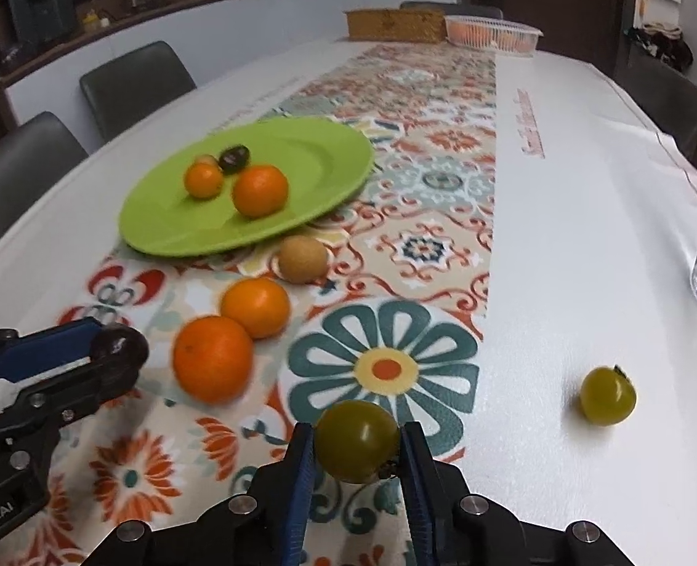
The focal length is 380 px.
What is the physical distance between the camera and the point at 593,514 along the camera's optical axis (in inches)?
4.40

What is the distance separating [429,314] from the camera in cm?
19.7

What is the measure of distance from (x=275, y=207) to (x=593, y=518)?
0.833ft

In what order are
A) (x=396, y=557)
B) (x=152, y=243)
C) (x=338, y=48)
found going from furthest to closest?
1. (x=338, y=48)
2. (x=152, y=243)
3. (x=396, y=557)

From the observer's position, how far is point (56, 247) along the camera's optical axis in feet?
1.00

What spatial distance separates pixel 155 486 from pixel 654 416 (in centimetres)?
24.7

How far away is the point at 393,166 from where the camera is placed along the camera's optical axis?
31.7cm

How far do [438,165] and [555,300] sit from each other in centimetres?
16.8

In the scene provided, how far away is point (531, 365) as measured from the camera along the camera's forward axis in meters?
0.17

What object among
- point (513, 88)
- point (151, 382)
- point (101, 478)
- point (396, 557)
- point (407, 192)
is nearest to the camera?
point (396, 557)

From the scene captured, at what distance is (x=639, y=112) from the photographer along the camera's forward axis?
0.50m

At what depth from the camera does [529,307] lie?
0.637ft

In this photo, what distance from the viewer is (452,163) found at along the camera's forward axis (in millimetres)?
316

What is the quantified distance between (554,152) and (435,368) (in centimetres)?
29.6

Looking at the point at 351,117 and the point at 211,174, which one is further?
the point at 351,117

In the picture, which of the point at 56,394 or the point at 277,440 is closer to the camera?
the point at 56,394

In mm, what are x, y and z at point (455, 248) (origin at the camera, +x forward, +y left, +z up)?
(232, -67, 22)

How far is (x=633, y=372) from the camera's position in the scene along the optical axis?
0.514 ft

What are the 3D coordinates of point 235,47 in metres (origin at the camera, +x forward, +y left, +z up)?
(1.378, 0.489, 1.046)

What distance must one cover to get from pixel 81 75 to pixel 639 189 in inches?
50.48

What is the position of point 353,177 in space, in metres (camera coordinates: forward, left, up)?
(0.267, -0.003, 0.076)

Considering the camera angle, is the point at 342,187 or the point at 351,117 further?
the point at 351,117

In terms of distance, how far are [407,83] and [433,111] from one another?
5.53 inches
